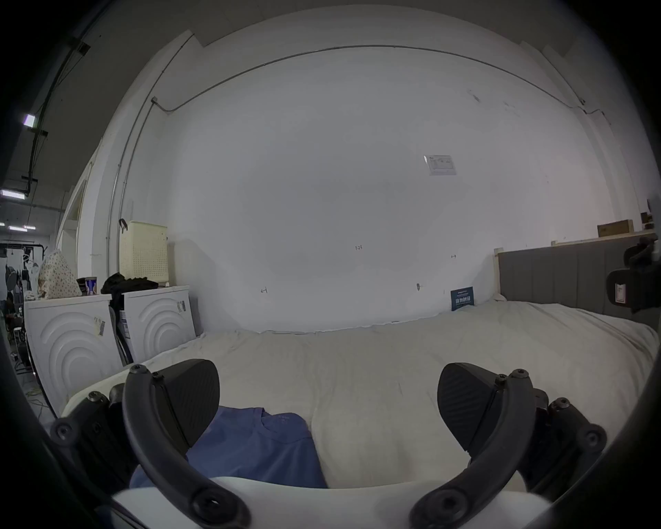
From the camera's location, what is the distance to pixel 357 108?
3.872 ft

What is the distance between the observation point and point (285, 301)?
1.22 metres

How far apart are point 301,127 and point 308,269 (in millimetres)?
1064

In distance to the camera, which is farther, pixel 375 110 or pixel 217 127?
pixel 217 127

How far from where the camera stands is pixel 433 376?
1.455ft

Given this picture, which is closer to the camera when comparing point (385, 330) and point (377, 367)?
point (377, 367)

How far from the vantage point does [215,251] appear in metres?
1.30

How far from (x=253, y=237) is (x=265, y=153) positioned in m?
0.65

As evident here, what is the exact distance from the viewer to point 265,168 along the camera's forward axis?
49.28 inches

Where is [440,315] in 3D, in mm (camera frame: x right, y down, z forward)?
(641, 290, 1006)

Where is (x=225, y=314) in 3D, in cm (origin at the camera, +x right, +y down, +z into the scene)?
(-77.3, 35.8, 128.4)

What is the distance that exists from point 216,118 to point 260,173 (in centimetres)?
97.5

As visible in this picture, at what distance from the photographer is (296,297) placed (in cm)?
121.4

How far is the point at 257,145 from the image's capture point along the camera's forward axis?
1264mm

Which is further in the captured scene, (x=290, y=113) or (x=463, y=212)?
(x=290, y=113)

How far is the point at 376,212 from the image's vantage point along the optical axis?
1167mm

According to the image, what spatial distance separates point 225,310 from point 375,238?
45.77 inches

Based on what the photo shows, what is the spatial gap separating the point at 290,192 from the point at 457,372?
1321mm

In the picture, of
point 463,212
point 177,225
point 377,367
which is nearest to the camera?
point 377,367

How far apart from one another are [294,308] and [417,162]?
1279 millimetres

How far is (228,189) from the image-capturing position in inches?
50.82

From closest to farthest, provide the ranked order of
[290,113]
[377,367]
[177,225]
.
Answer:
[377,367] → [290,113] → [177,225]

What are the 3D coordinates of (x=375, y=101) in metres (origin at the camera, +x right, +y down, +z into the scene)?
(0.355, -1.300, 1.164)
